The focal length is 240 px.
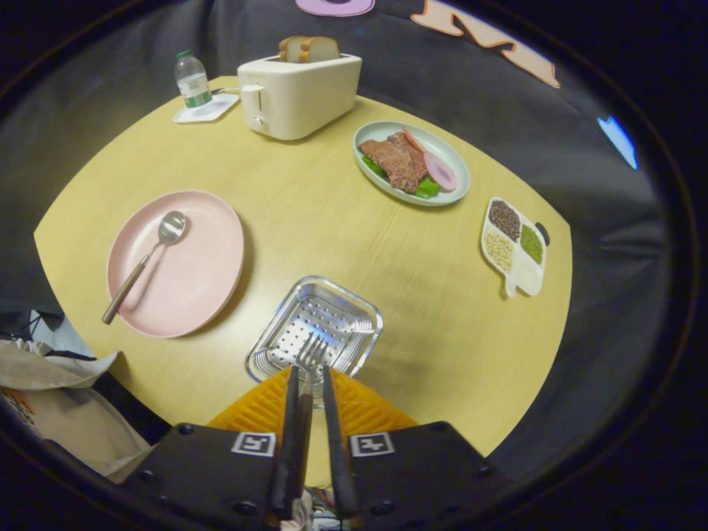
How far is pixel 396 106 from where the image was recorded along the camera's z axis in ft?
1.71

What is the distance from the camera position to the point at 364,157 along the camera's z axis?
0.34m

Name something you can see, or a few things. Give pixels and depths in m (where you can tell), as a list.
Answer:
- spoon (145, 263): 0.230 m
- pink plate (202, 257): 0.263 m
- round wooden table (313, 214): 0.319 m
- water bottle (192, 78)
- white toaster (298, 94): 0.251 m
- metal cutlery holder (283, 335): 0.255 m

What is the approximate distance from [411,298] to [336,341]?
11.4 cm

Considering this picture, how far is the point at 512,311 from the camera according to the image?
1.071ft

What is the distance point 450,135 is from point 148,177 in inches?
25.00

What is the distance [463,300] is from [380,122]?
0.37 m

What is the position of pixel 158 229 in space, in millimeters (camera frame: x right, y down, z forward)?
(-264, -61, 249)

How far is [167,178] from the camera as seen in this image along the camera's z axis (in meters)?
0.30

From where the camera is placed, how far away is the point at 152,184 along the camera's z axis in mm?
287

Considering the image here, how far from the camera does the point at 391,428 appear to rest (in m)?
0.08

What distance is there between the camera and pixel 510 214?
367 mm

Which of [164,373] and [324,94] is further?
[324,94]

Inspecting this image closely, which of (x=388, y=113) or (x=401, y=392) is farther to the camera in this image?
(x=388, y=113)

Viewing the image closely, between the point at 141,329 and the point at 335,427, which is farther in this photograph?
the point at 141,329

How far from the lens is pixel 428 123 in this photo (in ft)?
1.48

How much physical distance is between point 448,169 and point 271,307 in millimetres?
383

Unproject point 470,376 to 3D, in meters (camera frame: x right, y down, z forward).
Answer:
(0.174, 0.176, 0.282)
